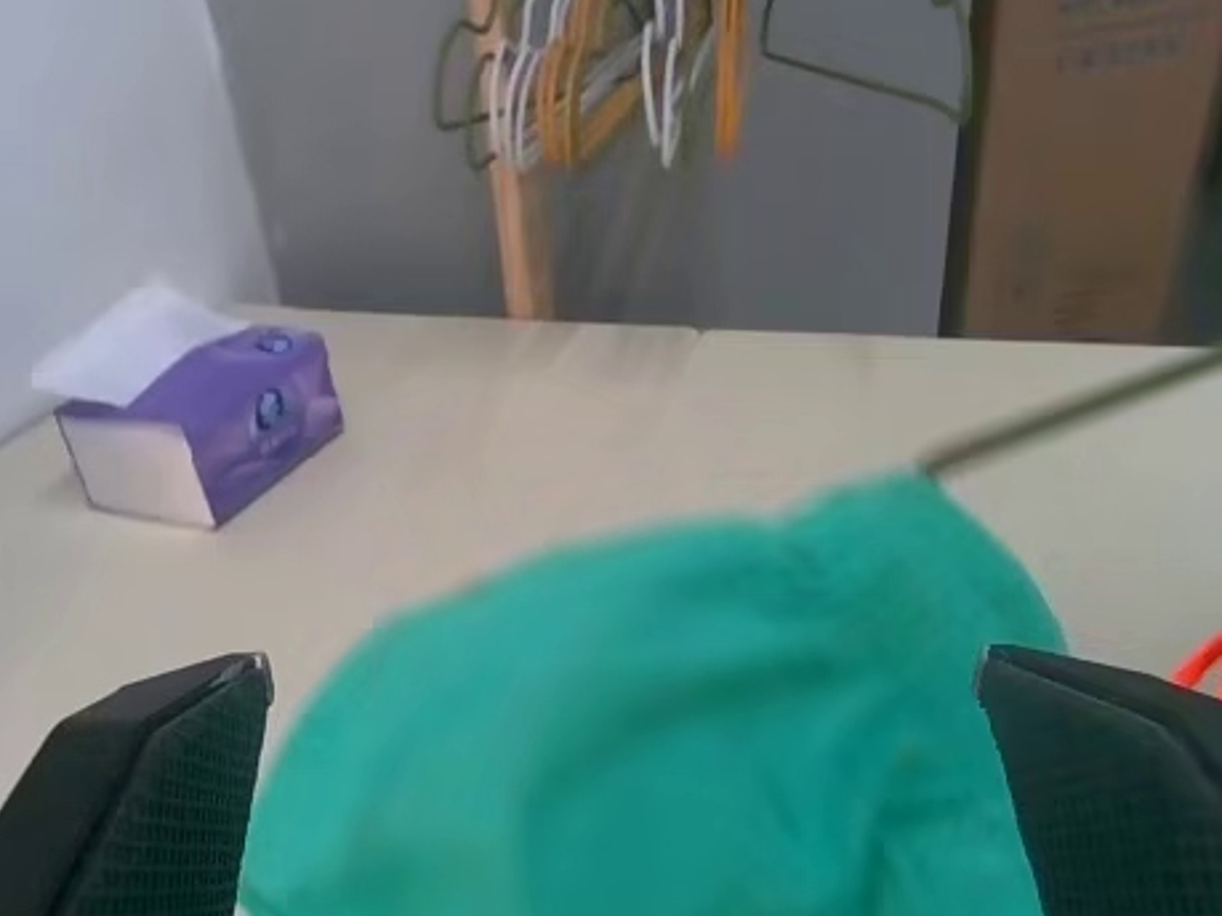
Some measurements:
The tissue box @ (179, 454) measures 9.0 cm across.
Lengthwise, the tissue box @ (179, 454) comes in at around 15.0 cm.
